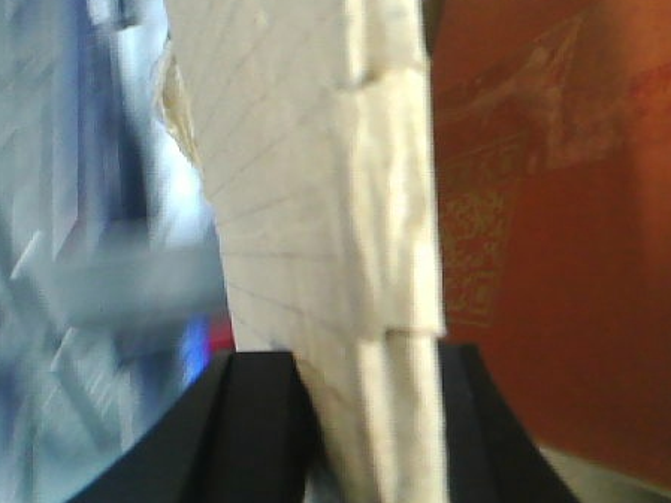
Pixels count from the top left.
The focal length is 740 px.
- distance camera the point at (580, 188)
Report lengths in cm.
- 17.9 cm
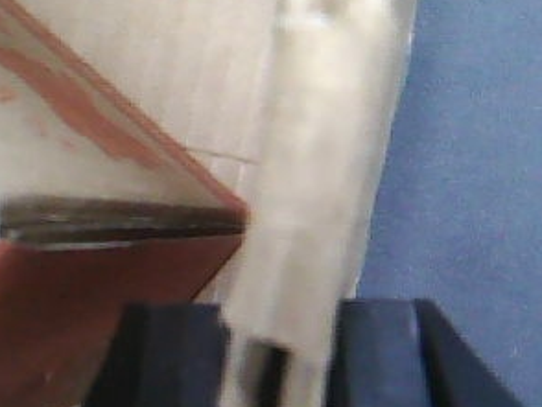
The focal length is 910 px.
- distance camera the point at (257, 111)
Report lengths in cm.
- 25.8 cm
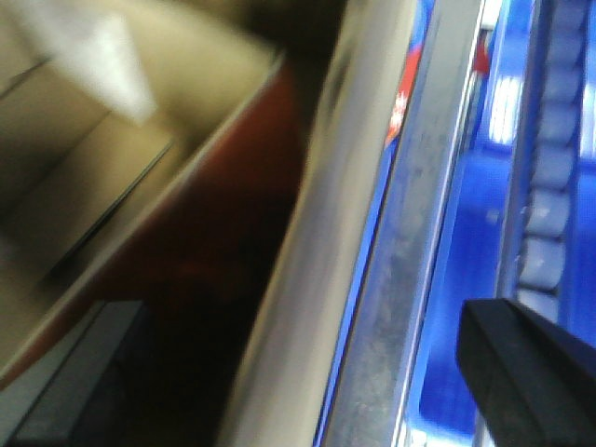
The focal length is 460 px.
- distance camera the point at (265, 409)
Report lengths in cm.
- 10.7 cm
